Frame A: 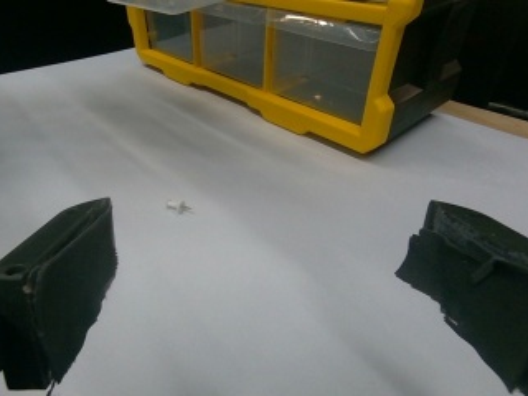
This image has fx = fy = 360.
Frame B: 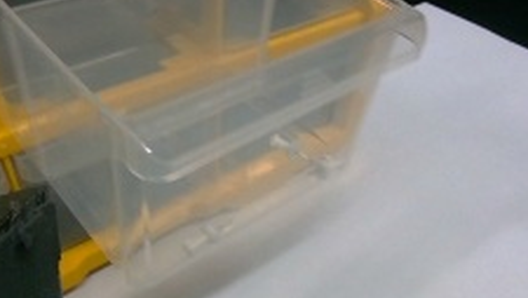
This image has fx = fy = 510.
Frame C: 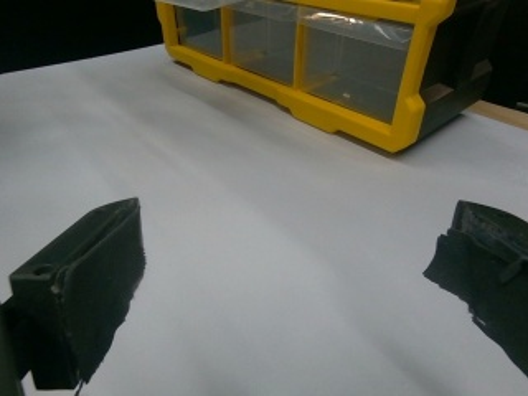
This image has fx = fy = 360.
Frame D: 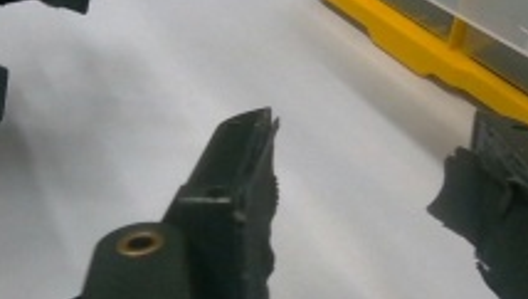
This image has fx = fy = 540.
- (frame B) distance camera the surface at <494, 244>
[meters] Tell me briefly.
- Estimated at 0.360 m.
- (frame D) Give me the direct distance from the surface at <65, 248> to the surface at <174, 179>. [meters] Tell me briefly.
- Estimated: 0.061 m.
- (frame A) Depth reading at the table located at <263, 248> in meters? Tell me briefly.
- It's roughly 0.234 m from the lens.
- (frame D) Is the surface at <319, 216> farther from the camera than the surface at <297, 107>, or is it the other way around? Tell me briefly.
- The surface at <297, 107> is further.
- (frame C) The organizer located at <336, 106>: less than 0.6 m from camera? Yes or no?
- Yes.
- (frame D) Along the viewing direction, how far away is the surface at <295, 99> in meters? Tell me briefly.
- Looks like 0.333 m.
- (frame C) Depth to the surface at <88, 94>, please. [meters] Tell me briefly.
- It's about 0.440 m away.
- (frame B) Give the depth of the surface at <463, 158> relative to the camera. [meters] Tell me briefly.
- The depth is 0.435 m.
